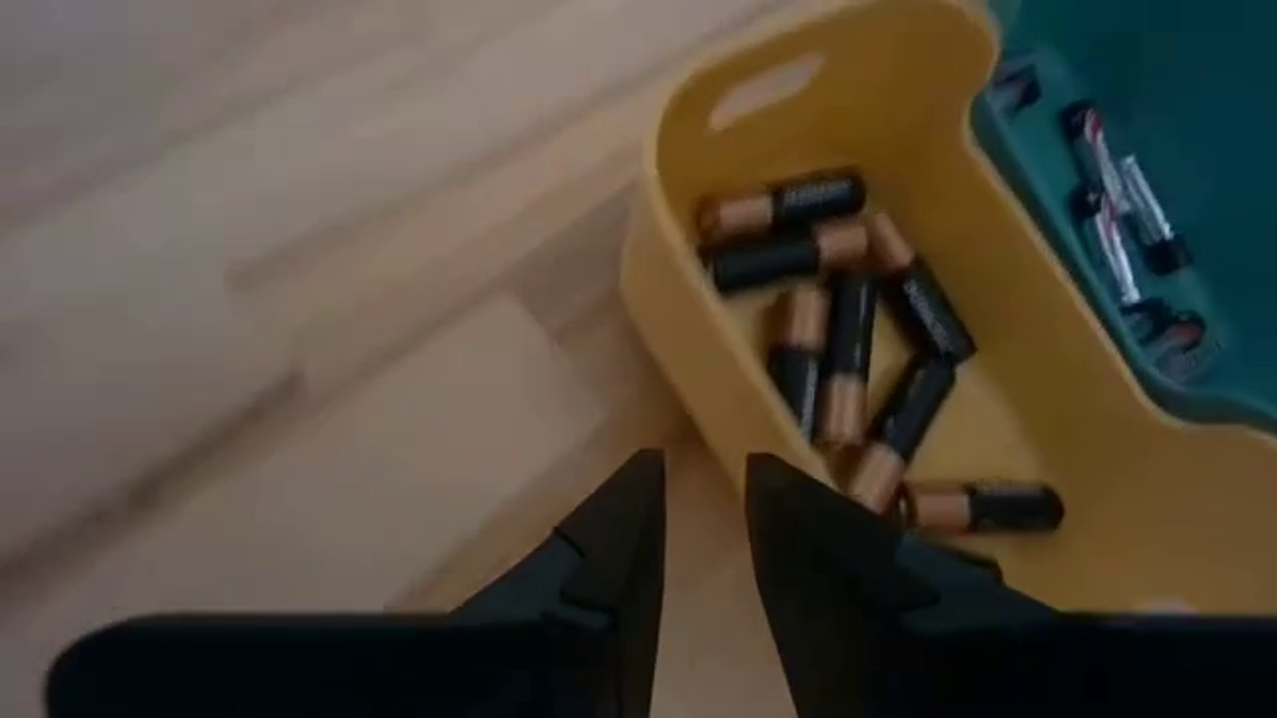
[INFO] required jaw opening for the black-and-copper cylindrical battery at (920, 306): 1.5 centimetres
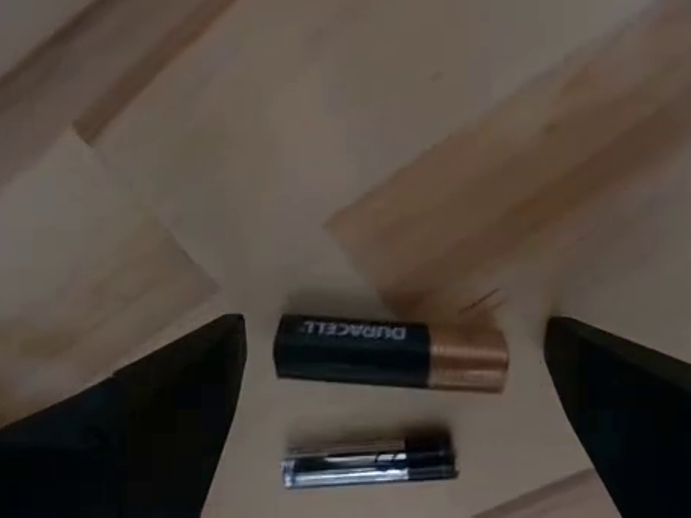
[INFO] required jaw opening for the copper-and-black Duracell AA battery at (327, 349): 1.3 centimetres
